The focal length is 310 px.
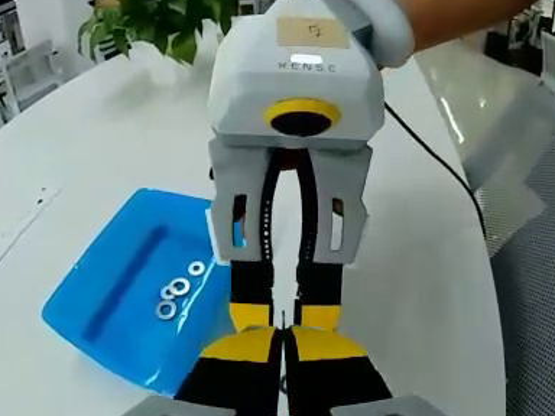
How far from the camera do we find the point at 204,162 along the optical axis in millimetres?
411

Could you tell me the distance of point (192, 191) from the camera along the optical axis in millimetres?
367

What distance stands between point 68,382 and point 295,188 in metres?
0.321

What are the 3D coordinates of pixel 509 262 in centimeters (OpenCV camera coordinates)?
(27.9, 7.1, 28.8)

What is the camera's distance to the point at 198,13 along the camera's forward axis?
536 millimetres

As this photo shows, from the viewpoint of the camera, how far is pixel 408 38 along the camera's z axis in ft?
0.321

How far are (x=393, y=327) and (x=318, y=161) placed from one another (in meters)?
0.160

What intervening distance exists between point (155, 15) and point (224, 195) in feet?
1.881

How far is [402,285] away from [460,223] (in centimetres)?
11.7

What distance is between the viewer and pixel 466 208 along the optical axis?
1.042ft

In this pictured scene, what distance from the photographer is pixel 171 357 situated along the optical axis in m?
0.174

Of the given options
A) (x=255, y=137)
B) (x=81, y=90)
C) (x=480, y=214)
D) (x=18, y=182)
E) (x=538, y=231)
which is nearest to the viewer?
(x=255, y=137)

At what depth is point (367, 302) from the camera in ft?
0.805

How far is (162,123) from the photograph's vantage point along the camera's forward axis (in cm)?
51.2

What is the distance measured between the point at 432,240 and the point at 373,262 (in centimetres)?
7.4

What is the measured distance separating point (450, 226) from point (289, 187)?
0.635 ft

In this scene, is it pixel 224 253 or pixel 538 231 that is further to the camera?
pixel 538 231

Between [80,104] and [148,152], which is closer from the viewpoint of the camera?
[148,152]

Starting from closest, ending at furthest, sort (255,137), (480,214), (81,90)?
(255,137), (480,214), (81,90)

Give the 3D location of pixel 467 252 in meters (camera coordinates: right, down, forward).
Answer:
(0.197, 0.049, 0.271)

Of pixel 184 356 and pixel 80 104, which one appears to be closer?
pixel 184 356

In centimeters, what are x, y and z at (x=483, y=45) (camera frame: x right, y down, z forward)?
(350.9, -269.7, 376.0)

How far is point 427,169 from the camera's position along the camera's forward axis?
377 mm
